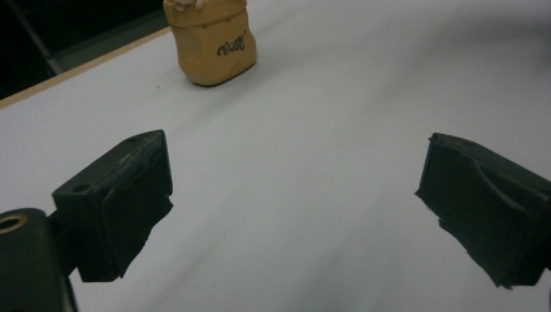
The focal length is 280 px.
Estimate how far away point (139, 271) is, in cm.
15.0
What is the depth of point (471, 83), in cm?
23.2
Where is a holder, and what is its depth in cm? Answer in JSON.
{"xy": [215, 44], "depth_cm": 26.4}
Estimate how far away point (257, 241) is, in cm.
15.4
